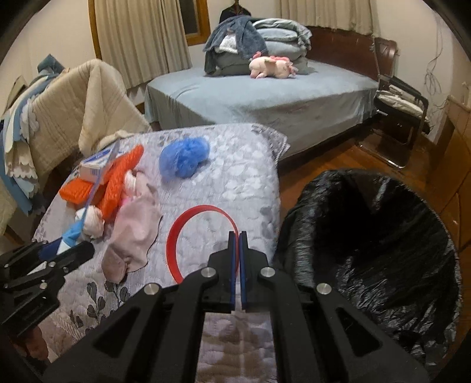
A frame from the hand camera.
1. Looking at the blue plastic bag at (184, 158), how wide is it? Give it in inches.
about 3.5 inches
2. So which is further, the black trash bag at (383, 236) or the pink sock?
the black trash bag
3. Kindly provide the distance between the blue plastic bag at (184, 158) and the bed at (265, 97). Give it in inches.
about 21.6 inches
